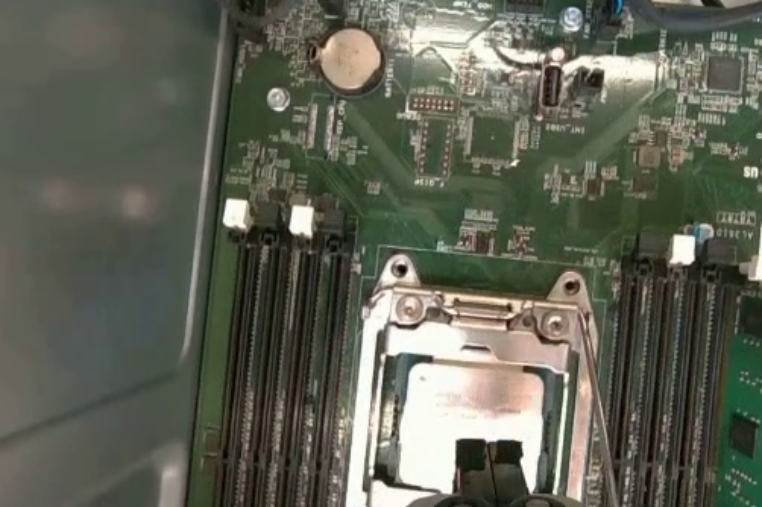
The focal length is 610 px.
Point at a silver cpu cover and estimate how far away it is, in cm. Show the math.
Pixel: (484, 348)
Edges: (356, 380), (591, 401)
Size in the image = √((591 - 356)² + (401 - 380)²) = 236 px
Physical size ≈ 7.5 cm
Depth = focal length × physical size / size in the image = 610 × 7.5 / 236 = 19.4 cm
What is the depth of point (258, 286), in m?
0.20
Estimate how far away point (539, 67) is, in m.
0.20
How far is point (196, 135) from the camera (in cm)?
18.6
